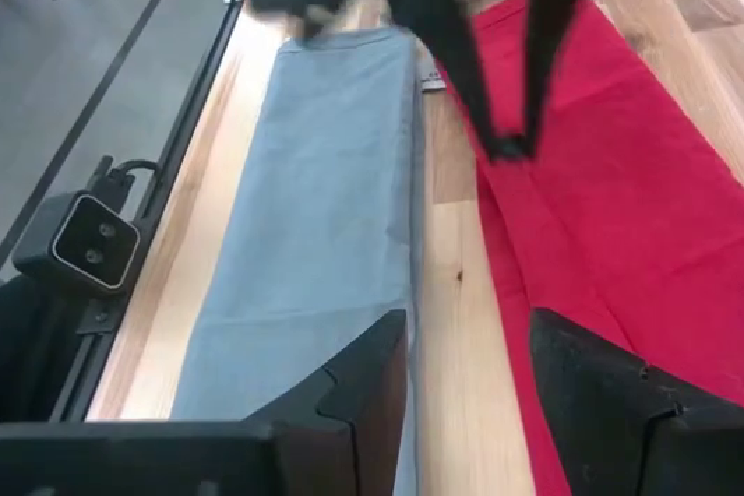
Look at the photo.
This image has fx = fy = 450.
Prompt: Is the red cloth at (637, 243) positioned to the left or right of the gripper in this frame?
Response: Right.

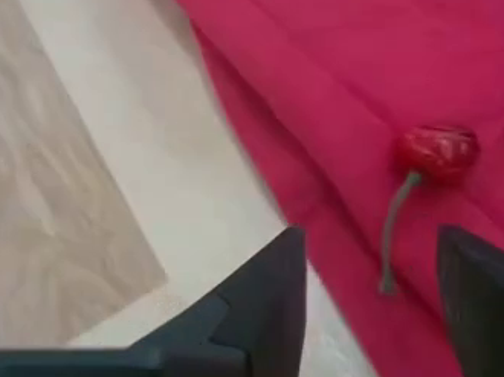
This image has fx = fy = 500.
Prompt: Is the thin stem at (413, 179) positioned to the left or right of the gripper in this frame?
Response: Right.

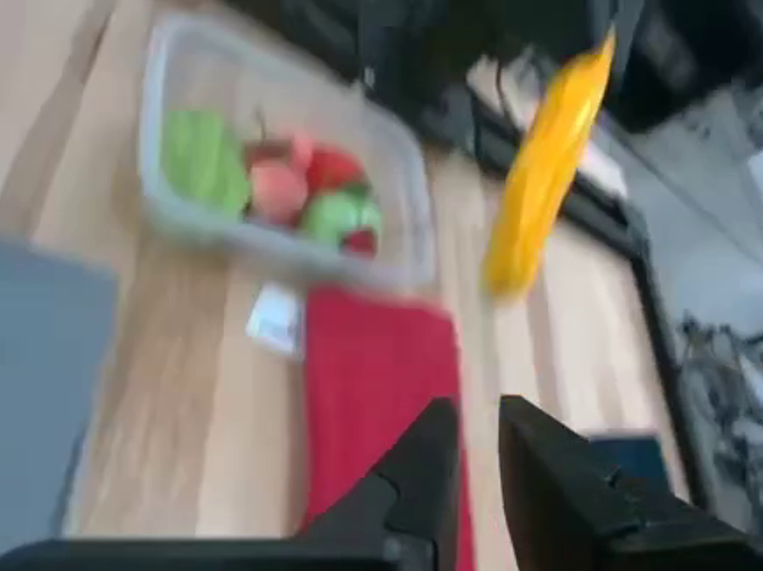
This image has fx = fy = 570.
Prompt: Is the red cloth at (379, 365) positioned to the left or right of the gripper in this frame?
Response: Left.

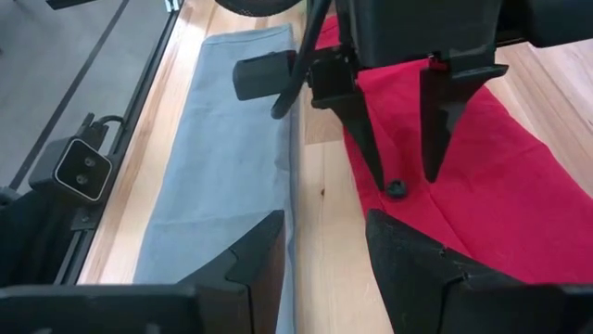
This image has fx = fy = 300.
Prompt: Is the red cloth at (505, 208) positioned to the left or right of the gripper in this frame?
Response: Right.

